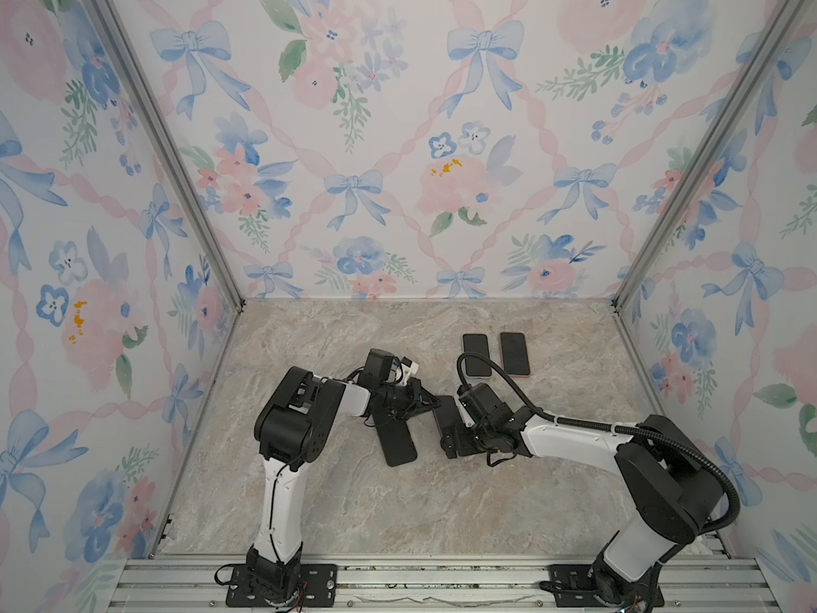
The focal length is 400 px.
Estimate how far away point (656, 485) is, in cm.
46.7
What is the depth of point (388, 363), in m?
0.886
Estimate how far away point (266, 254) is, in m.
1.136
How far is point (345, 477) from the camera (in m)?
0.895
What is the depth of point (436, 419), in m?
0.953
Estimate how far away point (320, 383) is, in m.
0.638
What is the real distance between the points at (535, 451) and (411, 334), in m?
0.578
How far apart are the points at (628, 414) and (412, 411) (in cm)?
54.5
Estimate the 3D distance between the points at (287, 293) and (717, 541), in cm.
123.7
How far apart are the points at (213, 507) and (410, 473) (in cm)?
42.6
